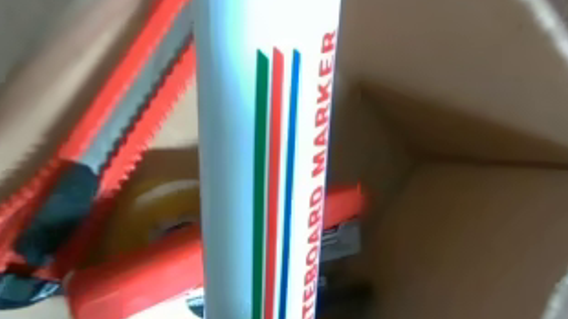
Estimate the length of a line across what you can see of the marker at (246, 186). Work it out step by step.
Actual size ≈ 1.5 cm
Edge pixels: (202, 186), (325, 186)
Size in the image = 325 - 202 = 123 px
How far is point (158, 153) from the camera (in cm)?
21.6
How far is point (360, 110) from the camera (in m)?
0.242
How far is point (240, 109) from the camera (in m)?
0.064
